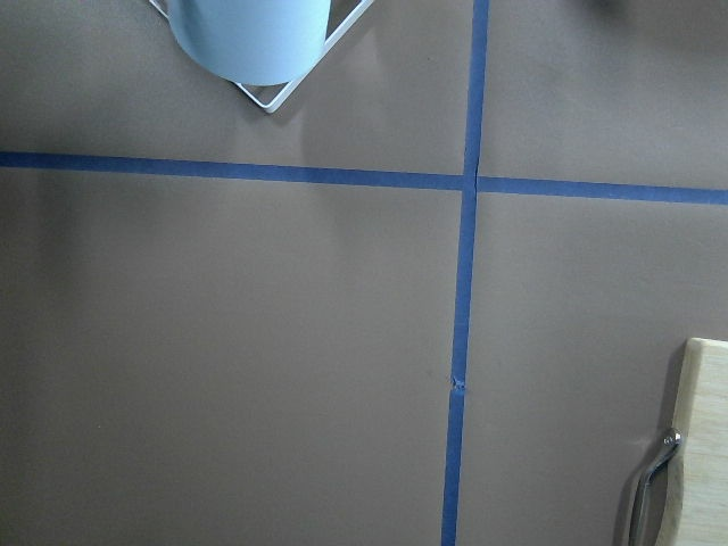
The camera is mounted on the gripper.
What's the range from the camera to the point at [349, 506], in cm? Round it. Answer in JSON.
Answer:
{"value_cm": 36}
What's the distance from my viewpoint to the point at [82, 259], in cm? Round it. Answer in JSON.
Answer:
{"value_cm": 34}
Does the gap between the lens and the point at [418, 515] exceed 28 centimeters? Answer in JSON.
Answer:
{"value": true}
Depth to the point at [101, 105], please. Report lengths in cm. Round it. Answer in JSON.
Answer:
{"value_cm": 34}
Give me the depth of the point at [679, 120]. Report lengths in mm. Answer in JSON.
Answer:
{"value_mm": 345}
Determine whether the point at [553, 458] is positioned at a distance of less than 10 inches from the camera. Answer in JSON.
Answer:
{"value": false}
